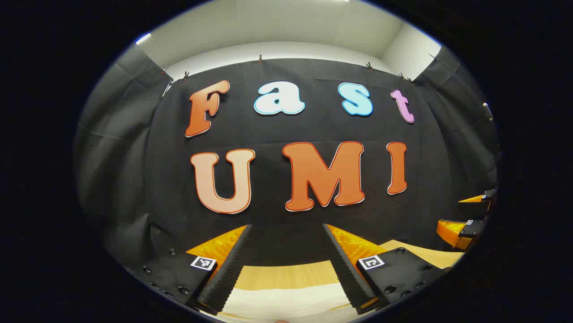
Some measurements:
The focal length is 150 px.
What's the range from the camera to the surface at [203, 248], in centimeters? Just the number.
7.8
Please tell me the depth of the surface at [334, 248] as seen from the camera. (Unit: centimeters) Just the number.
9.0
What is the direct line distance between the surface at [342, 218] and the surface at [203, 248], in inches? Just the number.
21.6
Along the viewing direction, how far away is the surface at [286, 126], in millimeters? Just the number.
518
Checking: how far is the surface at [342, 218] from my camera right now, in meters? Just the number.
0.510
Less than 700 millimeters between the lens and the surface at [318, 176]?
Yes
